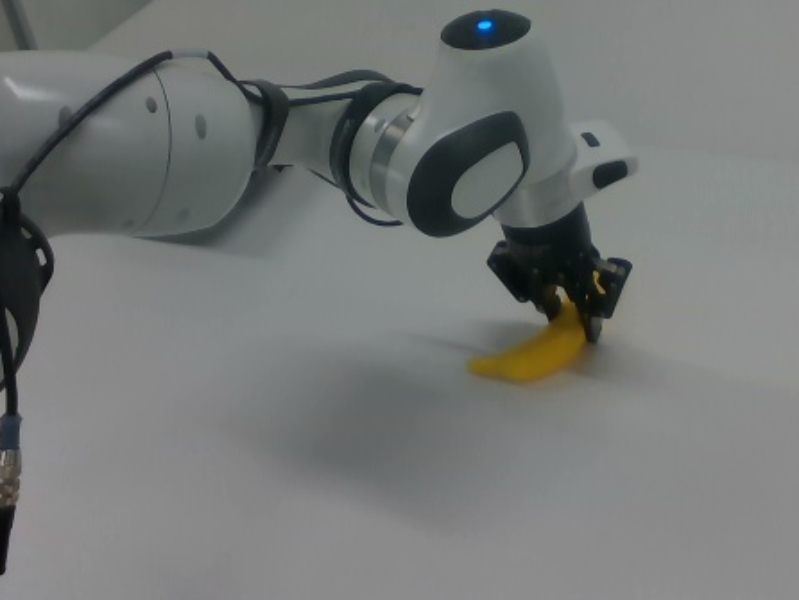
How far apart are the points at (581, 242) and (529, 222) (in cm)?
6.6
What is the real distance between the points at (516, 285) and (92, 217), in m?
0.495
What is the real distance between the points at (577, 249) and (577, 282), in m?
0.048
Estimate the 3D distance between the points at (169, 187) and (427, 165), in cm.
22.0
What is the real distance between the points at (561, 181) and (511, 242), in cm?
8.8
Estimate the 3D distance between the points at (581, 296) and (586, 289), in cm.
1.1
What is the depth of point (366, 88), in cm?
86.0
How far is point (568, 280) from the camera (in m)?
0.961
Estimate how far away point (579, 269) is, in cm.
95.6
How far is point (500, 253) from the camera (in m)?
1.007
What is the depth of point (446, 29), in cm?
82.8
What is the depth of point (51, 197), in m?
0.592
